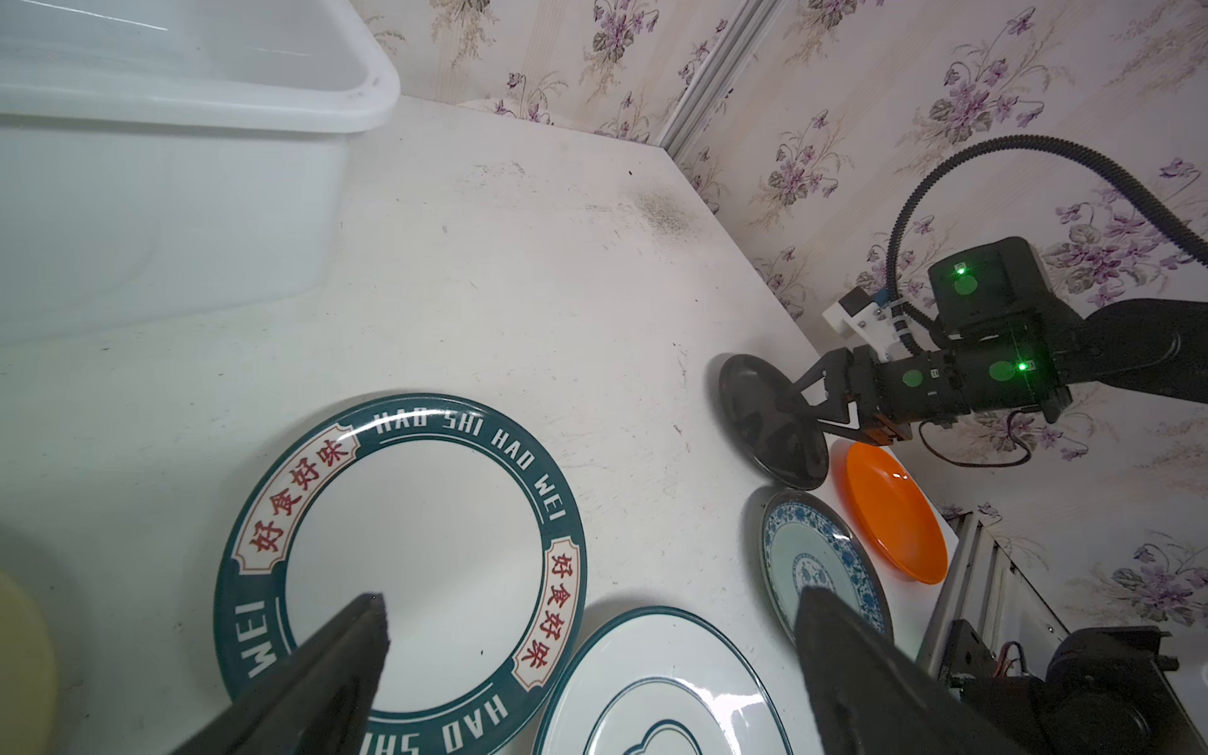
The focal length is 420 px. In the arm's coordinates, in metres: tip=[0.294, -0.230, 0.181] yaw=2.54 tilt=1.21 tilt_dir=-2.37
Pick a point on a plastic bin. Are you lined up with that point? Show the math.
Plastic bin: pixel (182, 114)
Where the gripper would land if it went straight down: (444, 684)
Gap right in the image ≈ -0.147 m
Gap up in the image ≈ 0.133 m
Image right, in the arm's axes = (cos(yaw), sin(yaw)) = (cos(2.54), sin(2.54)) = (-0.824, 0.566)
Image up, in the arm's axes = (-sin(yaw), cos(yaw)) = (-0.566, -0.824)
Move = gap right × image right + gap up × image up = -0.147 × (-0.824, 0.566) + 0.133 × (-0.566, -0.824) = (0.046, -0.193) m
New position = tip + move = (0.294, -0.230) + (0.046, -0.193) = (0.340, -0.423) m
Length of the move = √(0.046² + (-0.193)²) = 0.198 m
Lined up (within 0.02 m)? 0.198 ≥ 0.02, so no
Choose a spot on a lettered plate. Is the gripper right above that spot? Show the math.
Lettered plate: pixel (417, 501)
Where the gripper would land if it went straight down: (444, 684)
Gap right in the image ≈ -0.034 m
Gap up in the image ≈ 0.081 m
Image right, in the arm's axes = (cos(yaw), sin(yaw)) = (cos(2.54), sin(2.54)) = (-0.824, 0.566)
Image up, in the arm's axes = (-sin(yaw), cos(yaw)) = (-0.566, -0.824)
Move = gap right × image right + gap up × image up = -0.034 × (-0.824, 0.566) + 0.081 × (-0.566, -0.824) = (-0.018, -0.086) m
New position = tip + move = (0.294, -0.230) + (-0.018, -0.086) = (0.276, -0.316) m
Length of the move = √((-0.018)² + (-0.086)²) = 0.088 m
Lined up (within 0.02 m)? 0.088 ≥ 0.02, so no
